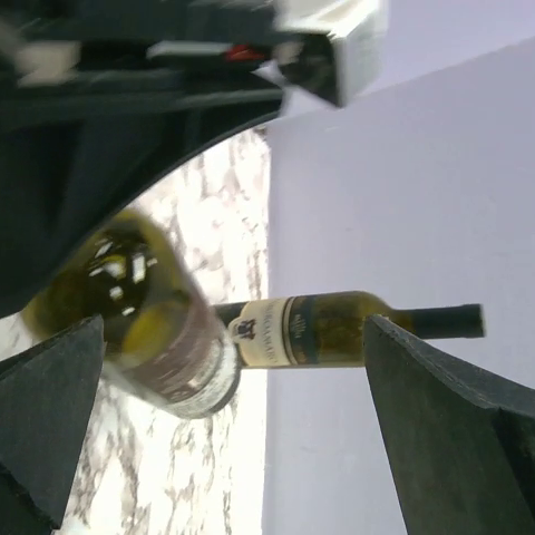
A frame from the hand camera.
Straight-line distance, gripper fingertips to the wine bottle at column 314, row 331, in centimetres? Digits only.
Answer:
27.5
